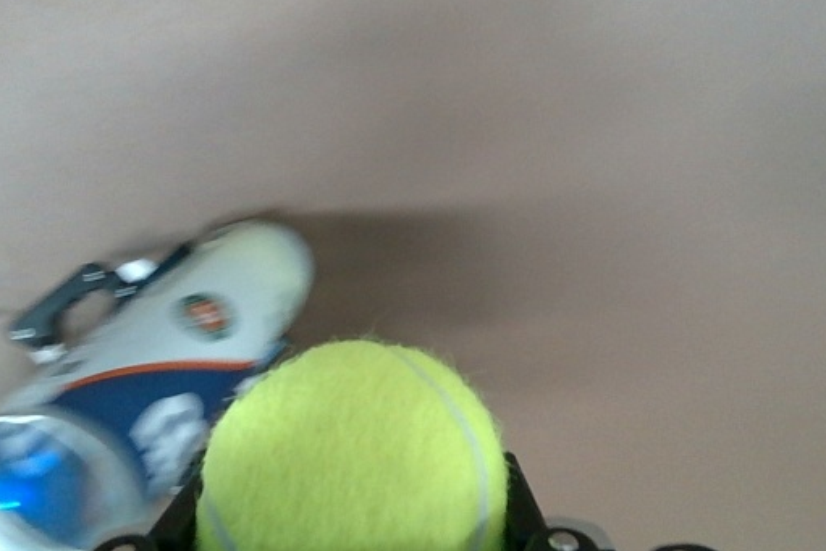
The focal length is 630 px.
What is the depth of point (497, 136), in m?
0.349
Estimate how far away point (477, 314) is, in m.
0.399
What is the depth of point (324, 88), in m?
0.359
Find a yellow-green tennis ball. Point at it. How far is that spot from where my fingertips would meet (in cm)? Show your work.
Where the fingertips would meet: at (360, 477), depth ≈ 16.4 cm
Yellow-green tennis ball: at (353, 506), depth ≈ 10.7 cm
Ahead = object depth - fingertip depth = 10.7 - 16.4 = -5.7 cm
Right of the fingertips ≈ 0.3 cm
Down from the fingertips ≈ -1.6 cm
Straight-line distance = √(ahead² + right² + down²) = √((-5.7)² + 0.3² + (-1.6)²) = 5.9 cm
